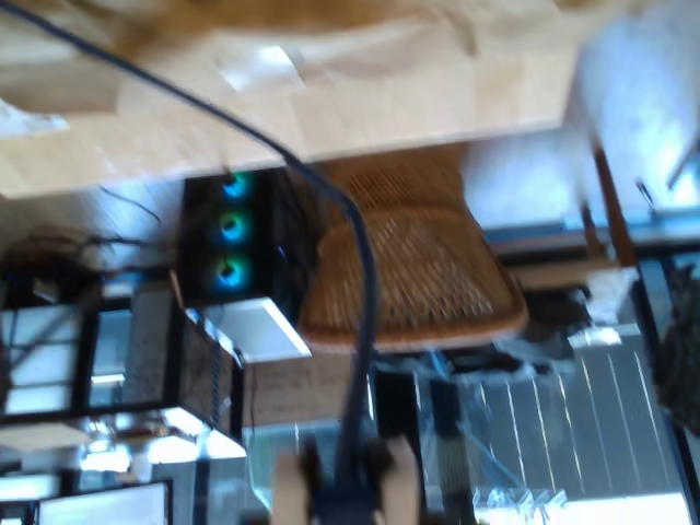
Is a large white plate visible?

nope

Which sits closer to the camera, the spot at pixel 61,504 or the spot at pixel 214,310, in this frame?

It looks like the spot at pixel 214,310 is nearer.

depth of the spot at pixel 521,501
(Unit: centimetres)

About 300cm from the camera.

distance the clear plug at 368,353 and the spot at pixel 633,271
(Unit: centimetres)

The camera can't see the clear plug from here.

Distance, the spot at pixel 36,142 to the wicker chair at 416,275? (Unit: centimetres)

It comes to 94cm.

